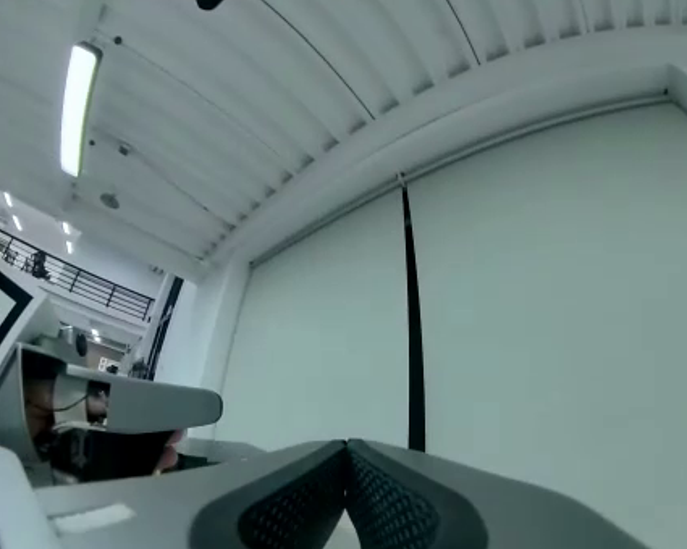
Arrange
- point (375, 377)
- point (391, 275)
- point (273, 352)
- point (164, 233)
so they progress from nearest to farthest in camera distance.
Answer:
point (375, 377), point (391, 275), point (273, 352), point (164, 233)

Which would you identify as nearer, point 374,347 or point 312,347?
point 374,347

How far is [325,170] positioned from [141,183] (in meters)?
1.837

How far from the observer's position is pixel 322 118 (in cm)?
153.1

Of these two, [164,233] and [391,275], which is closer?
[391,275]

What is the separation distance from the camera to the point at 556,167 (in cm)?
88.8

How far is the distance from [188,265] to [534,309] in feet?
11.809

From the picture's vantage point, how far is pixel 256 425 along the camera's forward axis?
4.481 ft

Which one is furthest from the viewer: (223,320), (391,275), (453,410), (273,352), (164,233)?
(164,233)

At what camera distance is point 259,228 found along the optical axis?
213.3 centimetres

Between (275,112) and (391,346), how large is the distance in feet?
5.314

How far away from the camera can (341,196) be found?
1.701 m

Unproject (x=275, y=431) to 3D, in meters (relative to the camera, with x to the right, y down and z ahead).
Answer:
(-0.415, 0.923, 1.232)

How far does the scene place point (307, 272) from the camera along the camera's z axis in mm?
1742

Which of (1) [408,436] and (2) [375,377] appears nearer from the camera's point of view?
(1) [408,436]

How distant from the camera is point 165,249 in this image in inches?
111.50

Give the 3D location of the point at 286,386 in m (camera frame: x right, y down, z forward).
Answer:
(-0.348, 0.669, 1.347)

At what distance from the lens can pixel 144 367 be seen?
16.350 ft

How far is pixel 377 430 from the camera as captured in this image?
2.886ft

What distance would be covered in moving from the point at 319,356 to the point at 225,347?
1184 mm

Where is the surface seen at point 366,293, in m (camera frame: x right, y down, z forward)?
(0.120, 0.097, 1.287)

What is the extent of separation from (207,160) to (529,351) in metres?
2.399

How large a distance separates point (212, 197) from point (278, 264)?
3.109 feet
